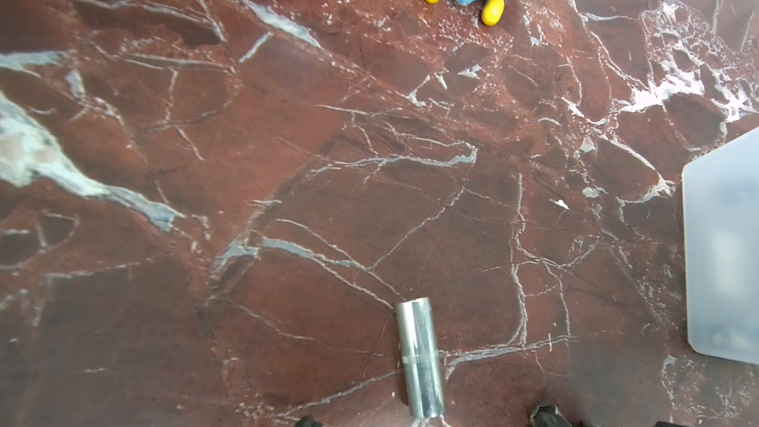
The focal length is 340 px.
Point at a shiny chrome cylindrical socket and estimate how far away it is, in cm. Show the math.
Location: (415, 317)
Opposite edges: (401, 362), (438, 356)
Apparent span = sqrt((438 - 401)^2 + (362 - 356)^2) = 37 px
Real span: about 1.7 cm
Distance = focal length * real span / apparent span = 340 * 1.7 / 37 = 15.6 cm
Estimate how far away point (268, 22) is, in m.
0.167
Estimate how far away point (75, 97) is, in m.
0.134
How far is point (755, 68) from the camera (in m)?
0.334
